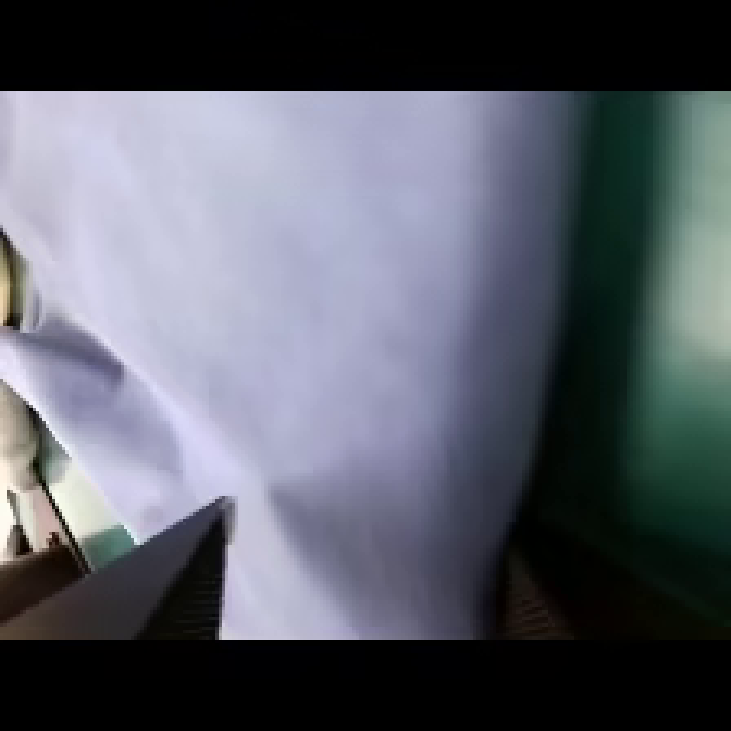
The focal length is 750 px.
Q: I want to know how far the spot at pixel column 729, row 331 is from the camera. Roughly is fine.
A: 4 inches
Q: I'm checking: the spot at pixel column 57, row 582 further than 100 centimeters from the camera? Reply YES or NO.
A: NO
